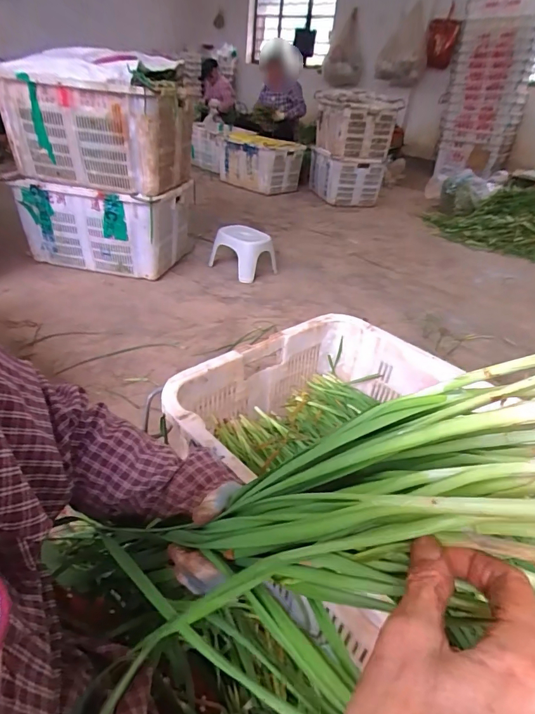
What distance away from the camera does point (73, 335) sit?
1362 millimetres

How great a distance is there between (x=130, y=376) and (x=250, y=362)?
22.80 inches

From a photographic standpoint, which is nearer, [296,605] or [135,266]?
[296,605]

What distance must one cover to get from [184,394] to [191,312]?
0.926m

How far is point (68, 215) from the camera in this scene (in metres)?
1.554

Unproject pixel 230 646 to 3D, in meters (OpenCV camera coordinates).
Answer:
(-0.046, 0.355, 0.501)

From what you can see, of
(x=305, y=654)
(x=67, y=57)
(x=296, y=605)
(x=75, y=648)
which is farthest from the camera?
(x=67, y=57)

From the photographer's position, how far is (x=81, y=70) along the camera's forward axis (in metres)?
1.267

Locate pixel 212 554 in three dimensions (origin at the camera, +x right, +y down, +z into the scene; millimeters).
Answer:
(-38, 134, 278)

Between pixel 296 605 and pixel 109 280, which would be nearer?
pixel 296 605

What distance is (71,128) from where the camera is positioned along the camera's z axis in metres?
1.349

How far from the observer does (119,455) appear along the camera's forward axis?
39.4 centimetres

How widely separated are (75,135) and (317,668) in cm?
160.4

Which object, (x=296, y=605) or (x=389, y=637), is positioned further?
(x=296, y=605)

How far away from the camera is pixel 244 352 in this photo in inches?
28.36

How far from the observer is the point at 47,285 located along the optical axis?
1.644m

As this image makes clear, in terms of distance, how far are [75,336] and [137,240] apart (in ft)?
1.565

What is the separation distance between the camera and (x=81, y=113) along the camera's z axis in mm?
1310

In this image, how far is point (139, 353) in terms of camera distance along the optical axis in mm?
1316

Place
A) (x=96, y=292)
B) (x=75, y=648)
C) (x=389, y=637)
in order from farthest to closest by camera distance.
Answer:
(x=96, y=292) > (x=75, y=648) > (x=389, y=637)

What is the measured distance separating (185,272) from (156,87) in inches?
28.24

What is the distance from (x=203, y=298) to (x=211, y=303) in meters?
0.046

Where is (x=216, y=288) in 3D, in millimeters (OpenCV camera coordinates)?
(-219, -292, 1750)
